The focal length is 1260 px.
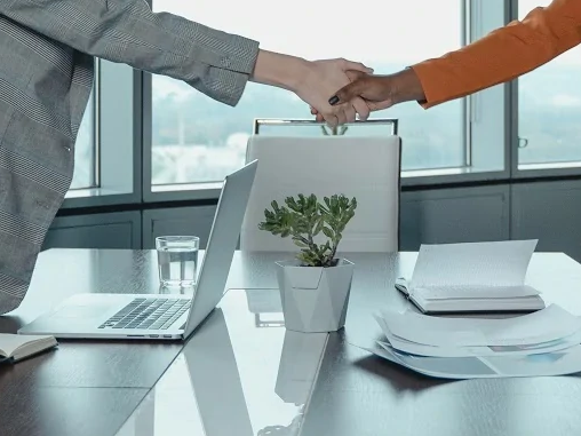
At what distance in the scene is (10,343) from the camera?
1.67m

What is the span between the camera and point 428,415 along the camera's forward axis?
1.40 meters

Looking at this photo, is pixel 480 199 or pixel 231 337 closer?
pixel 231 337

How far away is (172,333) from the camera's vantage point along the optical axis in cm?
180

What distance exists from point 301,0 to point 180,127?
63 centimetres

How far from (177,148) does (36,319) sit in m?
2.22

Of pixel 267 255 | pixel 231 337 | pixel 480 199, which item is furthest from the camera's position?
pixel 480 199

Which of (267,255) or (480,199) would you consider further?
(480,199)

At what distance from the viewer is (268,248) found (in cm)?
294

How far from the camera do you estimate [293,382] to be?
5.10 ft

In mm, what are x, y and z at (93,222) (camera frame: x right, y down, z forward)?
(-593, 11, 3850)

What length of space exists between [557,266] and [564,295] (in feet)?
1.10

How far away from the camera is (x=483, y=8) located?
4.52m

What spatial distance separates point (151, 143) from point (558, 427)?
2.80 metres

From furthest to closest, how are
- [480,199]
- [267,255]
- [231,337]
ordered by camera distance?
[480,199], [267,255], [231,337]

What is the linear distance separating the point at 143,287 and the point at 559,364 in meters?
0.87

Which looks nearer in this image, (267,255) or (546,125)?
(267,255)

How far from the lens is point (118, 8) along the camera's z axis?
2034mm

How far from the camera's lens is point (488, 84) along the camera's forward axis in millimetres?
2715

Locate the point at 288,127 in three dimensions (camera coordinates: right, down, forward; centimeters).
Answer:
(0, -30, 418)

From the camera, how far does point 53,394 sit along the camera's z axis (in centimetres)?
149

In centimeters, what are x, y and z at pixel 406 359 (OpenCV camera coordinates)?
(15, 18, 162)

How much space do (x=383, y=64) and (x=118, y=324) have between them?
2.74 meters
